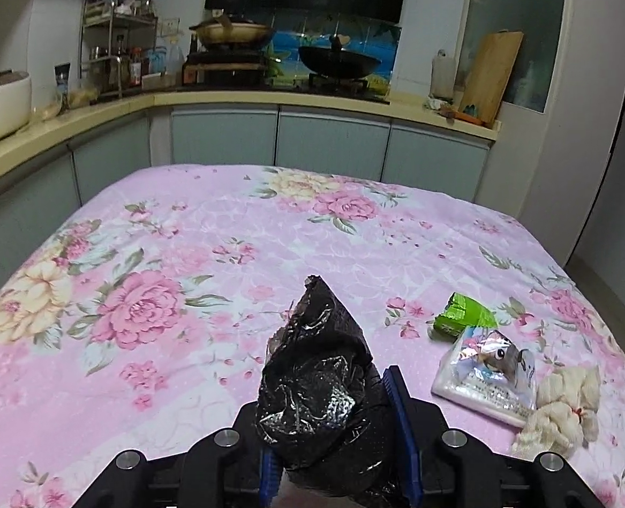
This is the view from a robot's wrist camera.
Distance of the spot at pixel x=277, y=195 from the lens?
41.2 cm
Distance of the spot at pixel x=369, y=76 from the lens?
138.5 cm
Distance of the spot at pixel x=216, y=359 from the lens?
19.6 cm
